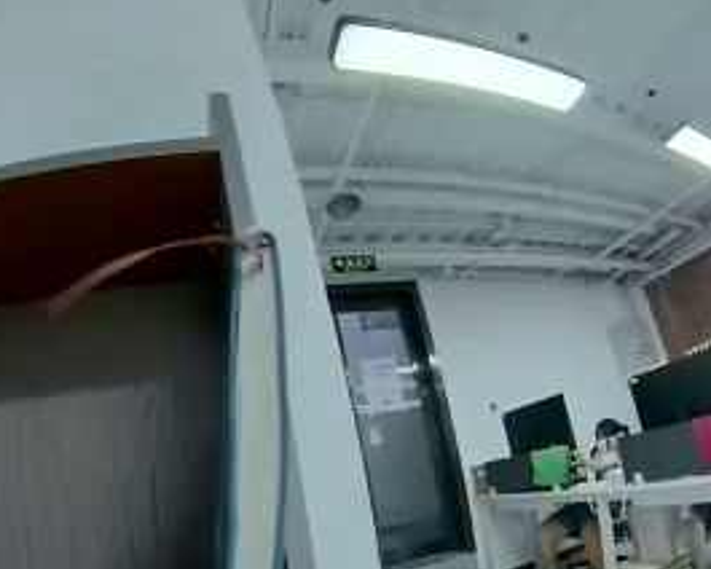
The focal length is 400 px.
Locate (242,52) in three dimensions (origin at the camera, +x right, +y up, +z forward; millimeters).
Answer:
(-123, 294, 491)

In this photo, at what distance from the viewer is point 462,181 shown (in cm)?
279.5

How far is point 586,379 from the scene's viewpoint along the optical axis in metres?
3.76

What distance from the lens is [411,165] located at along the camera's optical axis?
8.930ft

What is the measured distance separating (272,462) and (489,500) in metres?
3.21

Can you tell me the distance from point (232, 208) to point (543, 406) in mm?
2774

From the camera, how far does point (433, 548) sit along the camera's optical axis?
2684 millimetres

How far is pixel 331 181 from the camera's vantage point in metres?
2.50

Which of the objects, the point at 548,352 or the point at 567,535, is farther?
the point at 548,352

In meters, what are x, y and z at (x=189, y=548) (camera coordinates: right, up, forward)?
(-0.105, -0.173, 0.213)

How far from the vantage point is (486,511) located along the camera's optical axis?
2824 millimetres

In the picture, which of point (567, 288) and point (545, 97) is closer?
point (545, 97)

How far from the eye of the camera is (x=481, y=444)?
10.168 ft

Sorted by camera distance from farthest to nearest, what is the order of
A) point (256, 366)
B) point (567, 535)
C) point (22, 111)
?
1. point (567, 535)
2. point (22, 111)
3. point (256, 366)

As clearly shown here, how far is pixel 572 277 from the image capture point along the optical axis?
4293mm

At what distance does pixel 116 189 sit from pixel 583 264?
4.45 meters

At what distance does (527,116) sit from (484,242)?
132.2 cm
